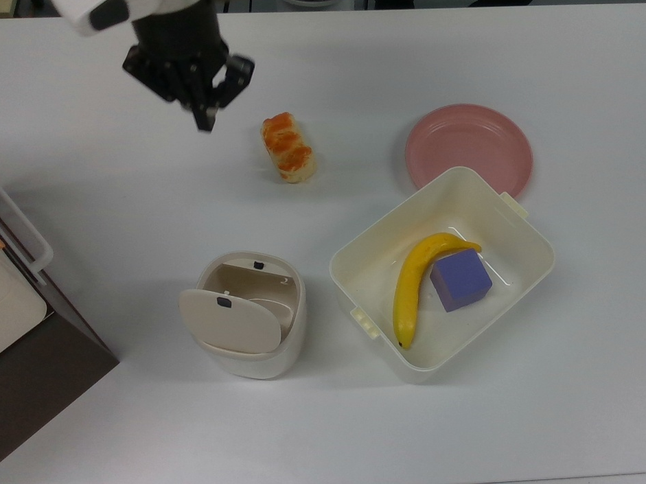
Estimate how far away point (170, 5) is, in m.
0.485
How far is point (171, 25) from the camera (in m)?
0.508
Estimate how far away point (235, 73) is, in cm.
59.1
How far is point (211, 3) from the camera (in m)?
0.531
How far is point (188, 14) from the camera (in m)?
0.508
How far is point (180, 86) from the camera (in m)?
0.599
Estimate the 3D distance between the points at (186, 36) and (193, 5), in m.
0.026
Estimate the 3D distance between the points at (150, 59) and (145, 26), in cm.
7.2
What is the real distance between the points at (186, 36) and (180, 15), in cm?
2.0
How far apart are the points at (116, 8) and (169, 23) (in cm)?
4.8
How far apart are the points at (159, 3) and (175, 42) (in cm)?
4.6
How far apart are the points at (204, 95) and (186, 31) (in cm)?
10.1
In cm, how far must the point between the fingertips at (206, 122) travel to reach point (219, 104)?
5.8
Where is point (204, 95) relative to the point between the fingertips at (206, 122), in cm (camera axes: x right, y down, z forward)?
1.1, -1.6, -5.6
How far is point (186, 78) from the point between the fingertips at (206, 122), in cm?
7.9
